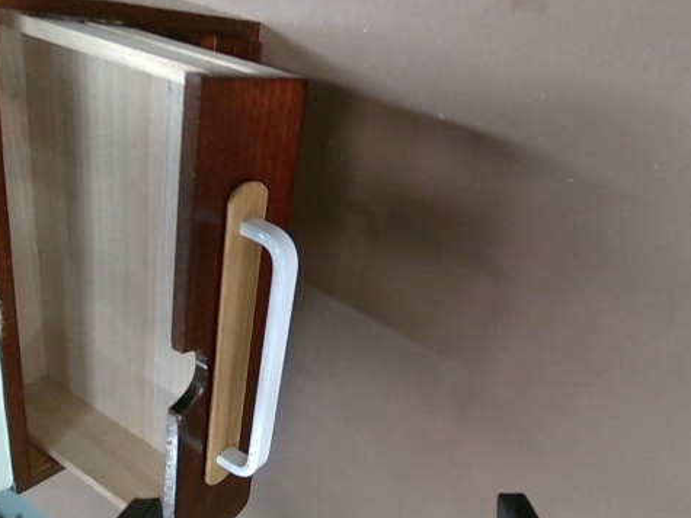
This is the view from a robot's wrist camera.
(1) distance camera pixel 217,115
(a) 26cm
(b) 108cm
(c) 53cm
Solution: a
(2) Depth of pixel 687,419 from the viewer?
(a) 66cm
(b) 34cm
Solution: b
(3) How much farther from the viewer is pixel 72,461 than pixel 182,517?
(a) 16cm
(b) 7cm
Solution: b
(4) Pixel 125,459 closer than 100cm to the lens?
(a) Yes
(b) No
Solution: a
(5) Tell me which of pixel 150,44 and pixel 214,85 sits nearer to the lens.
(a) pixel 214,85
(b) pixel 150,44
Solution: a
